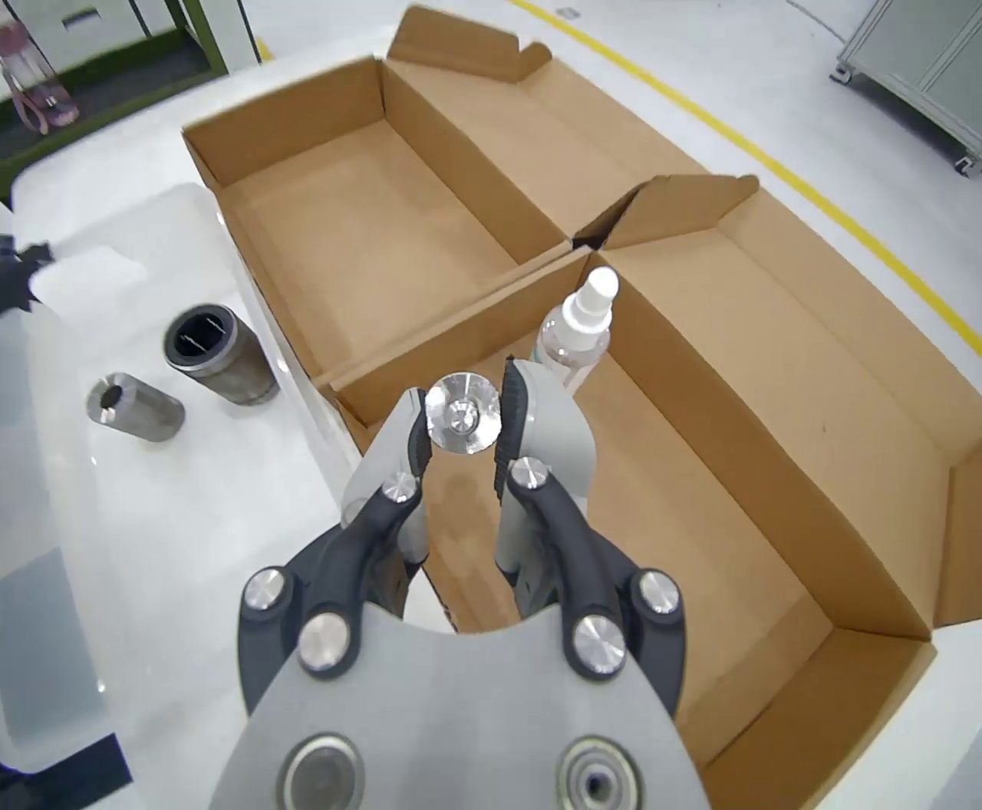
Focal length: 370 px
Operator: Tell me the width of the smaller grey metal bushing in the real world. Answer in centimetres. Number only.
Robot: 3.8
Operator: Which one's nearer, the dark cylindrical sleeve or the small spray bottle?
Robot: small spray bottle
